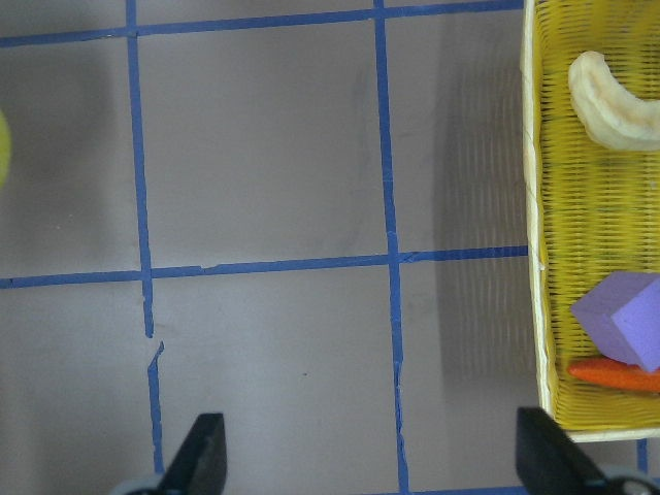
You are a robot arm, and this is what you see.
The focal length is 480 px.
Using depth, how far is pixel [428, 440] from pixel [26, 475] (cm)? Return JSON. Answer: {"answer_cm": 41.4}
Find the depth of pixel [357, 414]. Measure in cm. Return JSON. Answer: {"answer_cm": 47.6}
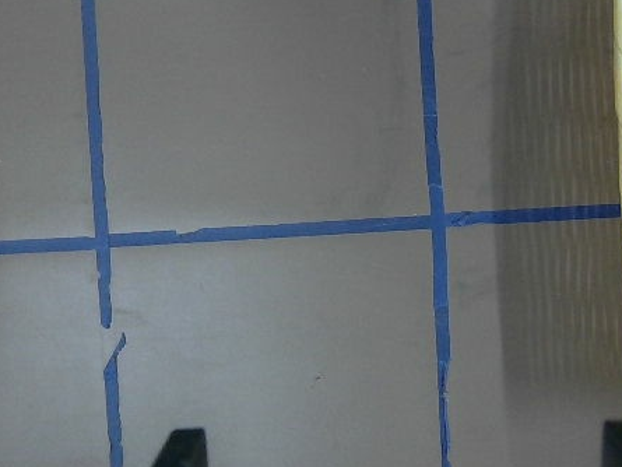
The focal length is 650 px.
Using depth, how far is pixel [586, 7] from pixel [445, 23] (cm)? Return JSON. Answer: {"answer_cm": 10.1}
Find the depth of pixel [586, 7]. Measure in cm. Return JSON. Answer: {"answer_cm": 44.2}
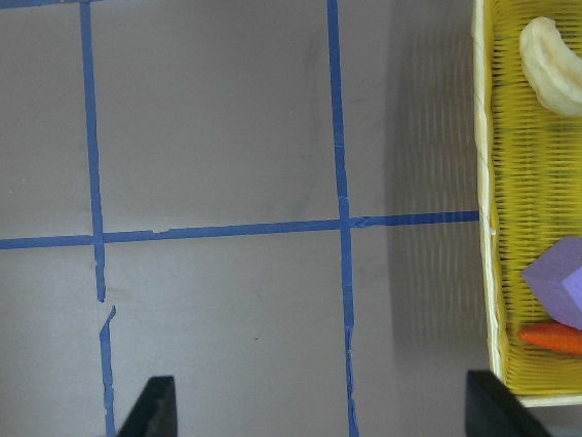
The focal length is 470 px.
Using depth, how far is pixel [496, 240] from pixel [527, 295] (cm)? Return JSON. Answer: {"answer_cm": 8.3}
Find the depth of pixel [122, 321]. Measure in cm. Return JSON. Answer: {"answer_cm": 47.9}
